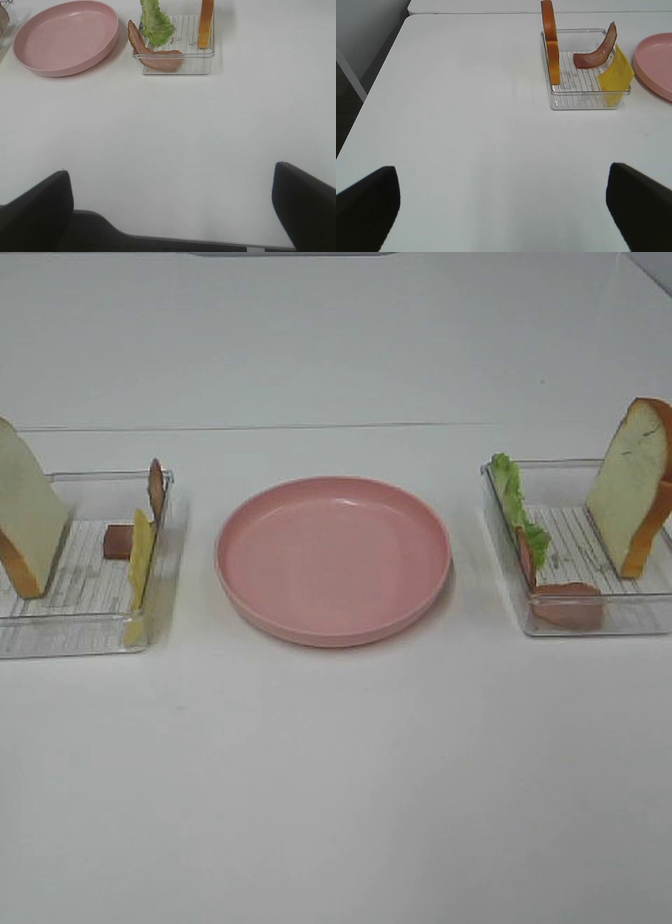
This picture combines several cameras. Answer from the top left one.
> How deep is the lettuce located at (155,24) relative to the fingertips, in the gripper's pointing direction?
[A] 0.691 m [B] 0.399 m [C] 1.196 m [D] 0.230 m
[B] 0.399 m
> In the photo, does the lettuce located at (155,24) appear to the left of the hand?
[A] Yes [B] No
[A] Yes
